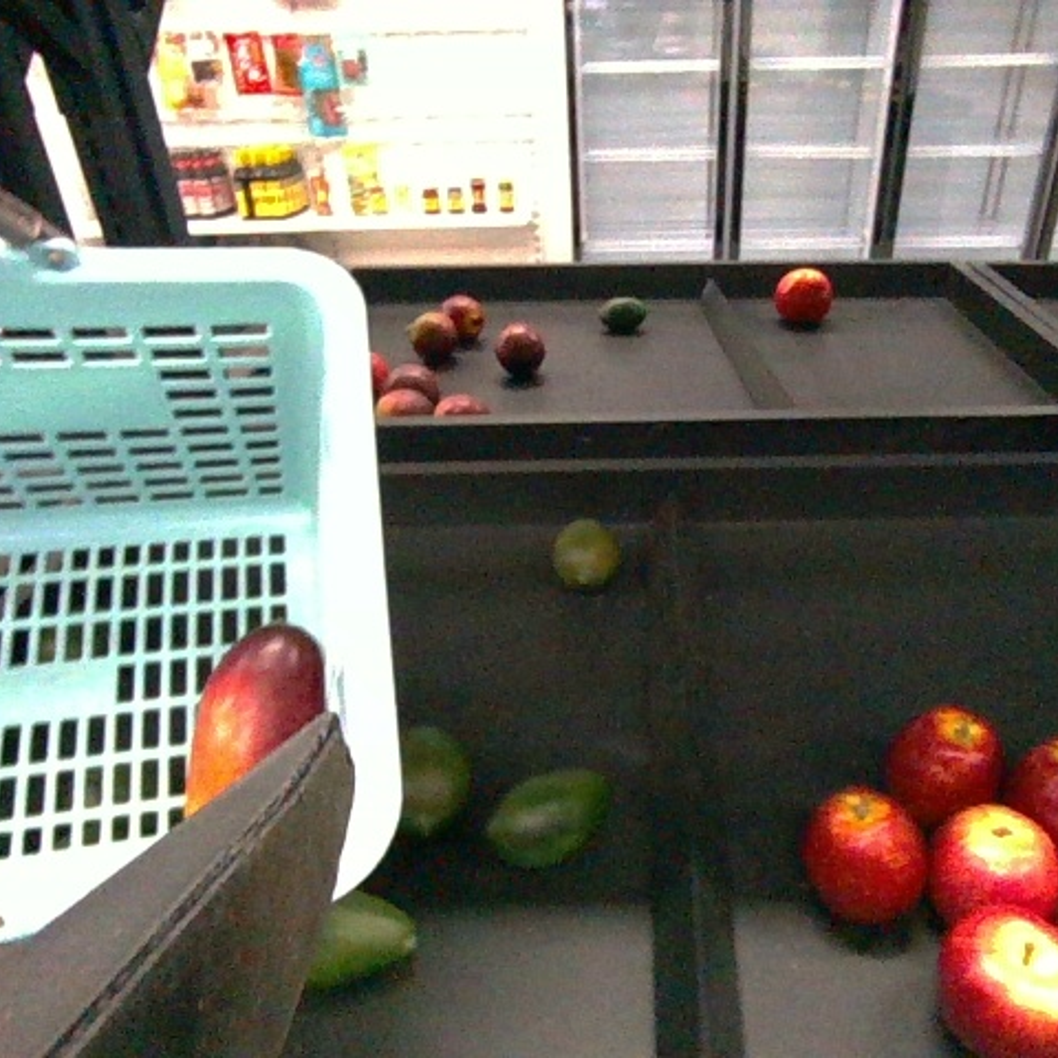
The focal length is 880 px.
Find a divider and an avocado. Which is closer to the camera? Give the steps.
Divider: at (675, 772), depth ≈ 64.3 cm
Avocado: at (549, 818), depth ≈ 57.2 cm
Depths: 57.2 < 64.3
Closer to the camera: avocado
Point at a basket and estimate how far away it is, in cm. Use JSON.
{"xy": [137, 532], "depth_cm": 51.2}
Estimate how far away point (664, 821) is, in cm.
61.5
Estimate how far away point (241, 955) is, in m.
0.078
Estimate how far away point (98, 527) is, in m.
0.508
